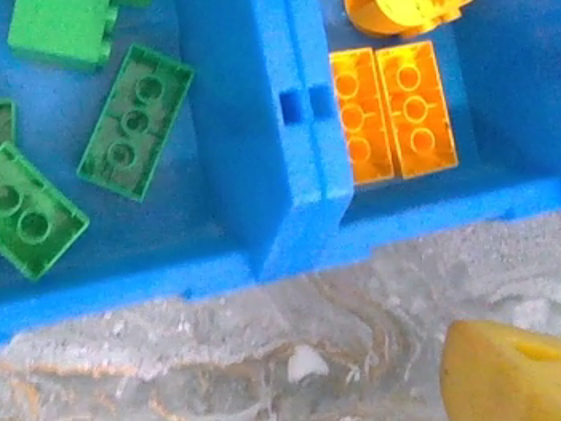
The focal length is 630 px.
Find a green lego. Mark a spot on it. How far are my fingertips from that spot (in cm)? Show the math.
Where the fingertips would meet: at (203, 358), depth ≈ 9.3 cm
Green lego: at (152, 82), depth ≈ 29.0 cm
Ahead = object depth - fingertip depth = 29.0 - 9.3 = 19.7 cm
Right of the fingertips ≈ -2.1 cm
Down from the fingertips ≈ -5.3 cm
Straight-line distance = √(ahead² + right² + down²) = √(19.7² + (-2.1)² + (-5.3)²) = 20.5 cm
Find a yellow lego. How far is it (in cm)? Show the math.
Location: (408, 72)
Edge pixels: (404, 44), (429, 173)
Size in the image = √((429 - 404)² + (173 - 44)²) = 131 px
Real size ≈ 6.5 cm
Distance = focal length × real size / size in the image = 630 × 6.5 / 131 = 31.3 cm
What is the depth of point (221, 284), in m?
0.25
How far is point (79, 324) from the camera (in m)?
0.29
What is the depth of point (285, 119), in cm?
21.0
